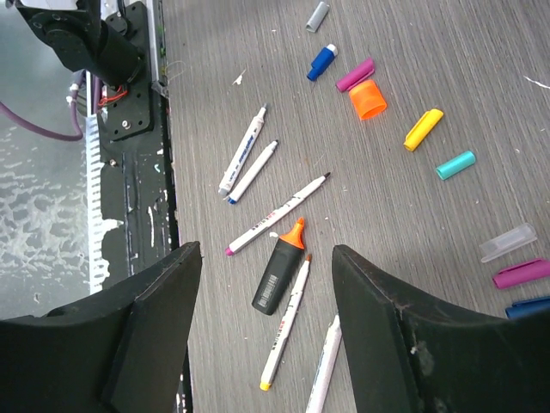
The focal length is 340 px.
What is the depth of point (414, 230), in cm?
30.2
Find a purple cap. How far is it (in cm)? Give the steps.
Location: (363, 70)
Edges: (338, 89), (374, 63)
Span in the image = √((374 − 338)² + (89 − 63)²) = 44 px
True span ≈ 4.2 cm
Depth = focal length × true span / span in the image = 340 × 4.2 / 44 = 32.5 cm
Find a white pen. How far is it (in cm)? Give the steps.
Location: (229, 176)
Edges: (221, 194), (266, 104)
Span in the image = √((266 − 221)² + (194 − 104)²) = 101 px
True span ≈ 11.1 cm
Depth = focal length × true span / span in the image = 340 × 11.1 / 101 = 37.4 cm
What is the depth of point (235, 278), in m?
0.36
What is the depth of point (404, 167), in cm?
31.4
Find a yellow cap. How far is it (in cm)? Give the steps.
Location: (430, 118)
Edges: (405, 148), (437, 109)
Span in the image = √((437 − 405)² + (148 − 109)²) = 50 px
True span ≈ 4.4 cm
Depth = focal length × true span / span in the image = 340 × 4.4 / 50 = 29.9 cm
